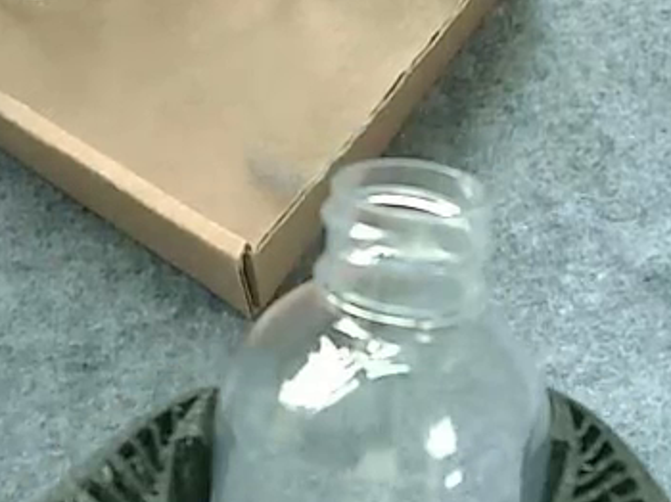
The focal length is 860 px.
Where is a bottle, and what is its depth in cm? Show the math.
Position in the image: (384, 420)
Endpoints: (217, 435), (547, 435)
Span in the image = 547 − 217 = 330 px
True span ≈ 4.3 cm
Depth = focal length × true span ÷ span in the image = 860 × 4.3 ÷ 330 = 11.2 cm
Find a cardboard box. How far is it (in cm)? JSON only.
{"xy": [192, 104], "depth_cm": 25.3}
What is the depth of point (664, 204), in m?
0.241
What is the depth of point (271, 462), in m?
0.109
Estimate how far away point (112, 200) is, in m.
0.212
